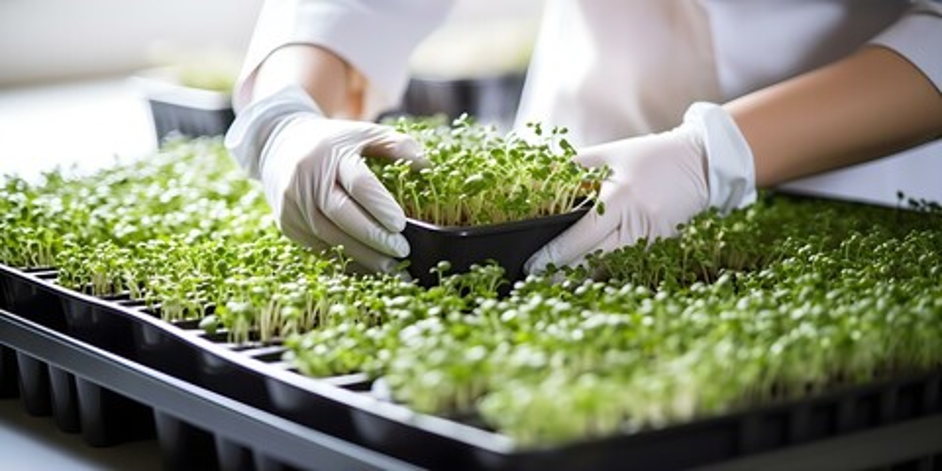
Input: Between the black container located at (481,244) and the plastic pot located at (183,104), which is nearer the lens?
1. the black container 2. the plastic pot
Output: 1
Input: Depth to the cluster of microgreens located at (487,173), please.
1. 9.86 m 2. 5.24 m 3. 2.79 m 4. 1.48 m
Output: 4
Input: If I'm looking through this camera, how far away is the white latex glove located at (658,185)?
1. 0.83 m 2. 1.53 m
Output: 2
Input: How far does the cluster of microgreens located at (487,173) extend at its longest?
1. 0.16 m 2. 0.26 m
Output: 1
